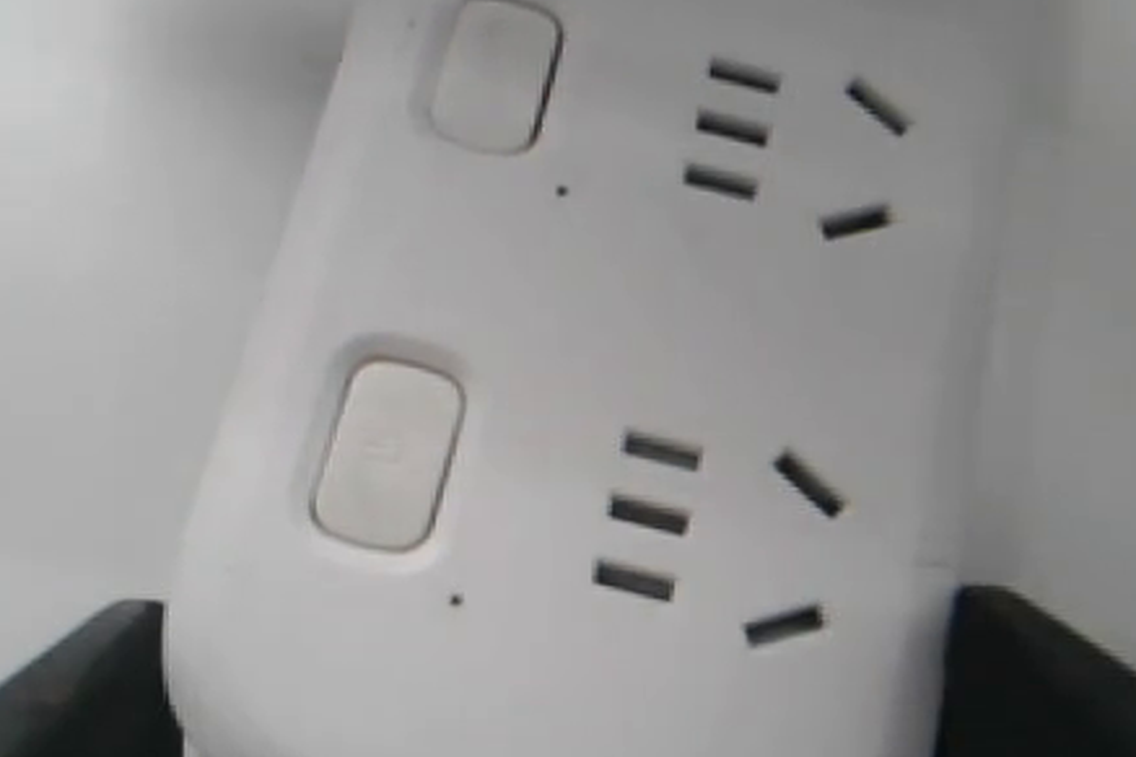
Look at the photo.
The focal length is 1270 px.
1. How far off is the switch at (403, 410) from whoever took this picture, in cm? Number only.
11.2
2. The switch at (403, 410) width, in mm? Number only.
10
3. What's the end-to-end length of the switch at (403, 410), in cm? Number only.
1.6
